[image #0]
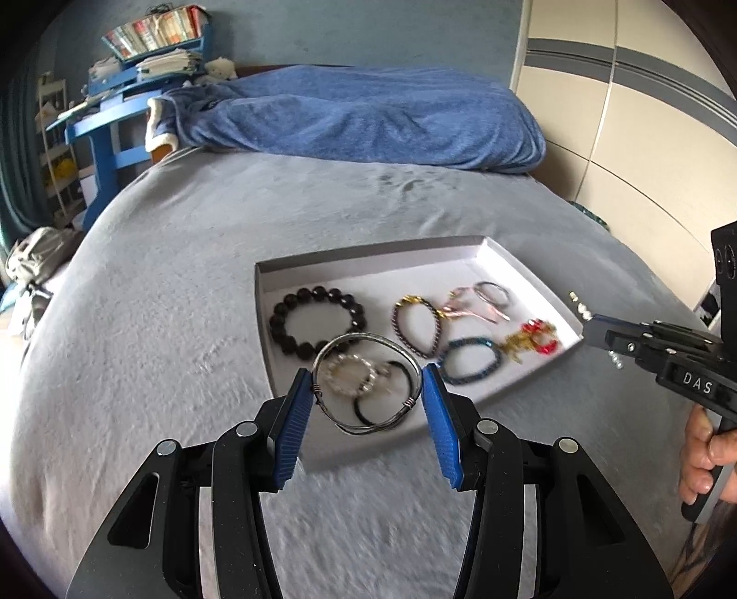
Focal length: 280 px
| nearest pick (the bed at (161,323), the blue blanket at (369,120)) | the bed |
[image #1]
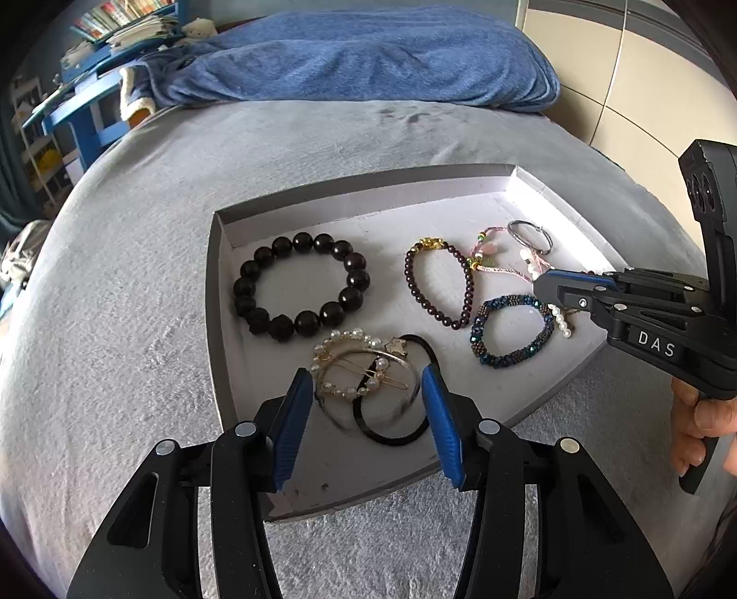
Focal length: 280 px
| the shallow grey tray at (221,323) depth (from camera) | 13.0 centimeters |
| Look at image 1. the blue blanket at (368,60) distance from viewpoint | 56.5 centimeters |
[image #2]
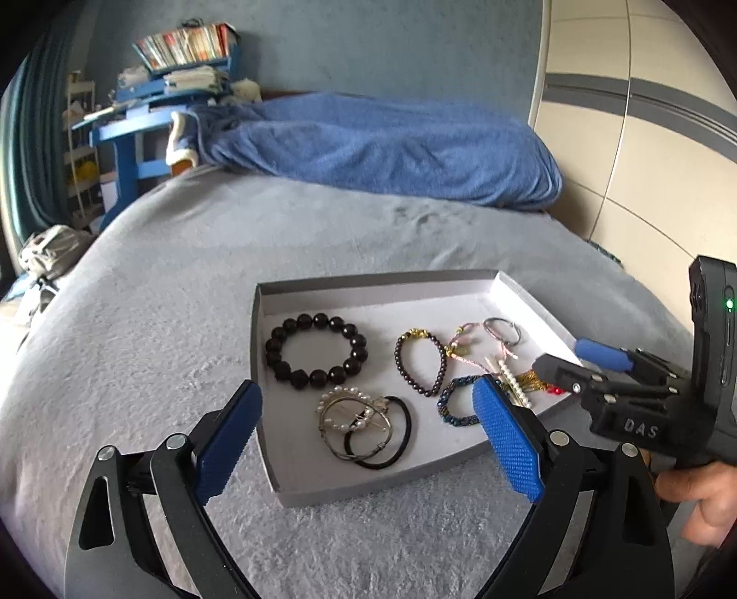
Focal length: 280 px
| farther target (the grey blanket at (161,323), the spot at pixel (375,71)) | the spot at pixel (375,71) |
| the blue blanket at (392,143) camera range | 80.2 centimeters |
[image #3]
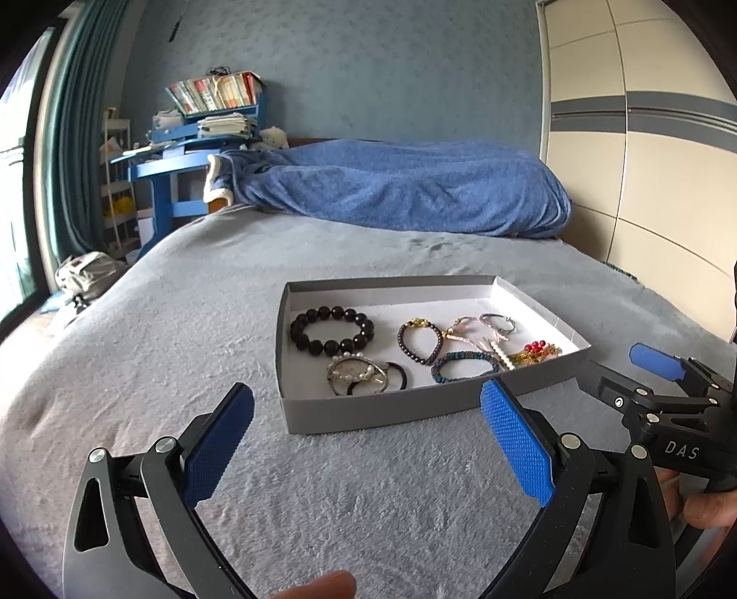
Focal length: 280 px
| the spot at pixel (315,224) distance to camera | 81.3 centimeters |
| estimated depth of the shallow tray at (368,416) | 17.7 centimeters |
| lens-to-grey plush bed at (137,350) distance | 22.1 centimeters |
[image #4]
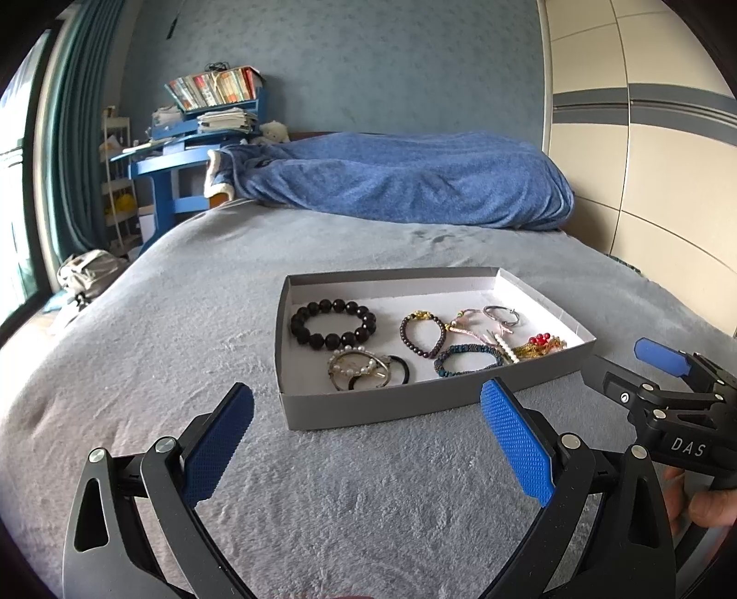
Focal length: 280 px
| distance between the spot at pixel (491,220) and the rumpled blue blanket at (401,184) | 33.6 centimeters |
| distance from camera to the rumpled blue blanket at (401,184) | 90.1 centimeters |
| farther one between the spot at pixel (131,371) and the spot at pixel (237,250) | the spot at pixel (237,250) |
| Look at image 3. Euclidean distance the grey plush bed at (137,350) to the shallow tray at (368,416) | 24.6 centimeters |
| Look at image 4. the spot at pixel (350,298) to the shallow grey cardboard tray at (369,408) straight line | 18.7 centimeters |
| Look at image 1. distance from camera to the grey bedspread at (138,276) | 17.8 centimeters |
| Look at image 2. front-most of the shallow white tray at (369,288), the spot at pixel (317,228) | the shallow white tray at (369,288) |
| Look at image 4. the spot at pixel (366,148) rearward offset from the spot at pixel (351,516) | 93.4 centimeters |
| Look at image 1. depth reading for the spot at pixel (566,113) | 100.8 centimeters |
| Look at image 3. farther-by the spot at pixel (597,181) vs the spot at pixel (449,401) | 95.0 centimeters |
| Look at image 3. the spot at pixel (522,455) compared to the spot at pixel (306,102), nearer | the spot at pixel (522,455) |
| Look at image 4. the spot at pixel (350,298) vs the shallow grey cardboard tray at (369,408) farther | the spot at pixel (350,298) |
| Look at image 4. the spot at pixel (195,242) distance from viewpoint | 50.2 centimeters |
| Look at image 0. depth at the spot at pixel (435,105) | 80.1 centimeters |
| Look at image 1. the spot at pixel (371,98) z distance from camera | 63.3 centimeters |
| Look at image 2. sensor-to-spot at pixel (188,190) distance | 52.6 centimeters |
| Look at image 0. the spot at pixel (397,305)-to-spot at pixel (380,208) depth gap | 18.9 centimeters |
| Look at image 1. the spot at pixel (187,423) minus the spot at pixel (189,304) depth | -4.7 centimeters |
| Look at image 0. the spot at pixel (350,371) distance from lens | 21.9 centimeters |
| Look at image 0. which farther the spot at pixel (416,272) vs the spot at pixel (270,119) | the spot at pixel (270,119) |
